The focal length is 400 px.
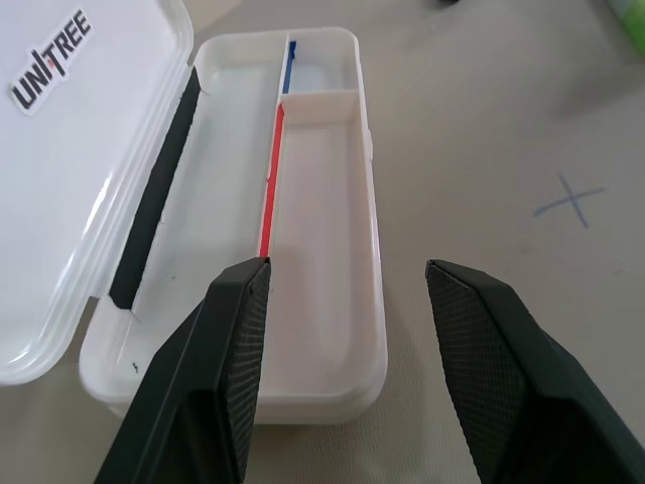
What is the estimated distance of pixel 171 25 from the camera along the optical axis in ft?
0.68

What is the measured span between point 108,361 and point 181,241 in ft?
0.19

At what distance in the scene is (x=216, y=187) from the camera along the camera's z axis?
7.61 inches

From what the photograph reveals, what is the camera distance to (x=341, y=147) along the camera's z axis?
197 millimetres

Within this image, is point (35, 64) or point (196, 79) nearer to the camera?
point (35, 64)

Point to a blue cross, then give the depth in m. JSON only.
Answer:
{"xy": [570, 199], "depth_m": 0.173}

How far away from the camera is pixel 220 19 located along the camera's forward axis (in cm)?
31.2

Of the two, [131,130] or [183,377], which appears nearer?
[183,377]

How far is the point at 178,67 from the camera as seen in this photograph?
0.21 m

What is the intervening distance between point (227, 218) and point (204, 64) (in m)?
0.12

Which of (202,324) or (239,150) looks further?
(239,150)

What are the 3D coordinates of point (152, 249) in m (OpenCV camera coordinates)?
(-0.074, 0.002, 0.176)

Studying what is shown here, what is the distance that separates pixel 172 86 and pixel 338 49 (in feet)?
0.33

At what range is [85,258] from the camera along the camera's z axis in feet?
0.46

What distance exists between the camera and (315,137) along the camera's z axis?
0.20 metres

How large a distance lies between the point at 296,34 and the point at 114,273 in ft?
0.56

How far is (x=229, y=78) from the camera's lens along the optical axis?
24.4 centimetres

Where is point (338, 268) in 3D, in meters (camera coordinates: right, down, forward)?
(0.007, 0.009, 0.159)
